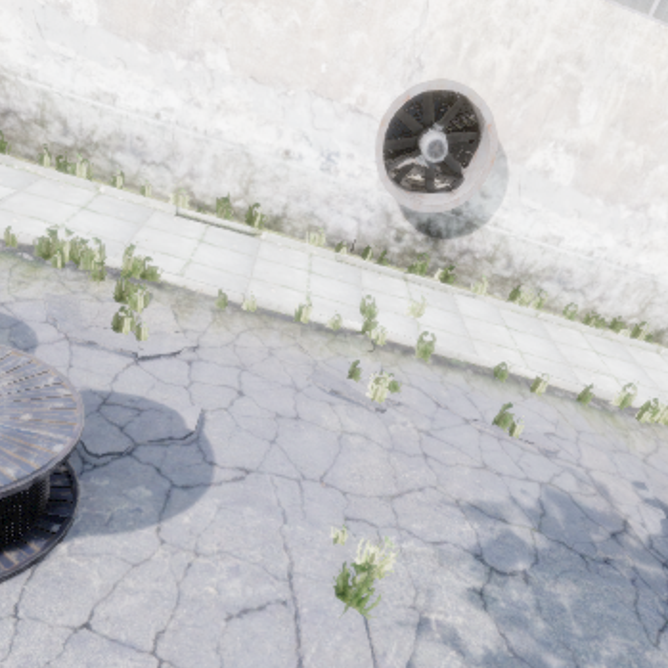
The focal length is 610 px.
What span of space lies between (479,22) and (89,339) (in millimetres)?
8651

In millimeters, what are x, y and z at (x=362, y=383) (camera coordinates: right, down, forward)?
(407, 746, 8492)

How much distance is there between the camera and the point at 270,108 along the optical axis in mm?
12130

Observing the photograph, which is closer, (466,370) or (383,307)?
(466,370)

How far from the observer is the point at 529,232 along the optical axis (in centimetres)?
1310

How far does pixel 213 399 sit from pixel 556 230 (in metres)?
8.89

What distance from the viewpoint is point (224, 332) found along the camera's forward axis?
8.69 metres

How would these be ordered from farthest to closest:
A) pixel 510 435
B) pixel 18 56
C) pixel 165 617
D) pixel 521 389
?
pixel 18 56, pixel 521 389, pixel 510 435, pixel 165 617

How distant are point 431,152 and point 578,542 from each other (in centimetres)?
770

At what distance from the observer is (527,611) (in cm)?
544

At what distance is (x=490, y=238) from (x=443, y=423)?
6173 mm

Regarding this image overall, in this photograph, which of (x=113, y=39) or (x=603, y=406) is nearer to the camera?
(x=603, y=406)

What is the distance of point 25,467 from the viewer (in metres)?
4.25

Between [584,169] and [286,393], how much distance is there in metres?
8.32

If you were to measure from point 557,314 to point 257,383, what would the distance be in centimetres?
859

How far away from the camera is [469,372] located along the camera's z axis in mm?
9827

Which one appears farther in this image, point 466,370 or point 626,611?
point 466,370

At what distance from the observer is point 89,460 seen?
5713 mm

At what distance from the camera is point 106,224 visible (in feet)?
35.5

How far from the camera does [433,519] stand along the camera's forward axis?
248 inches

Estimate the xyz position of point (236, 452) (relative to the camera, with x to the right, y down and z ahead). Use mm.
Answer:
(-1029, 1292, 6403)

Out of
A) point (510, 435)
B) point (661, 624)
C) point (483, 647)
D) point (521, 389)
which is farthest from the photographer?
point (521, 389)

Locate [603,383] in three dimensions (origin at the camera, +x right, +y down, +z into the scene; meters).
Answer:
(4.95, 0.97, 11.05)
